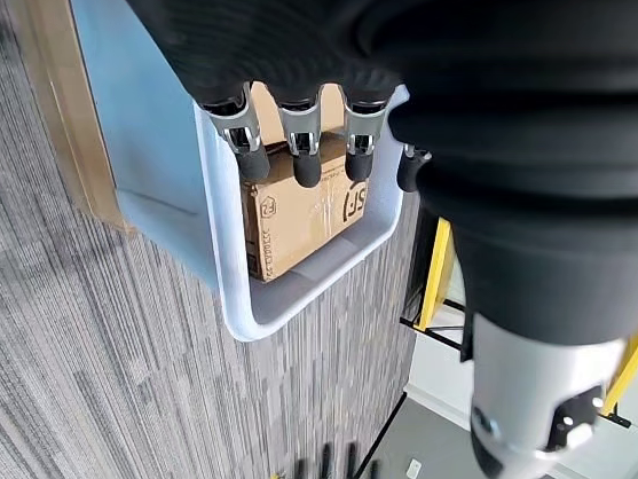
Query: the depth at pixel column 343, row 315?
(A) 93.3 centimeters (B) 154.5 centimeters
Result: (B) 154.5 centimeters
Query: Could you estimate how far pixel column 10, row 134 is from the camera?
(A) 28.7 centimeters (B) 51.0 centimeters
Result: (B) 51.0 centimeters
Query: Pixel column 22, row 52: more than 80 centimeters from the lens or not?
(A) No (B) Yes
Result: (A) No
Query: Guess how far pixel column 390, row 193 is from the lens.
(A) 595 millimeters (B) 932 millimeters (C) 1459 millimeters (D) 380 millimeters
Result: (A) 595 millimeters
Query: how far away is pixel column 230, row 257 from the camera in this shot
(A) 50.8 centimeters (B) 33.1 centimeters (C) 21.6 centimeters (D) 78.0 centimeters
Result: (B) 33.1 centimeters
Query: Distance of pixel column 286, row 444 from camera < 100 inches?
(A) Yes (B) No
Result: (A) Yes
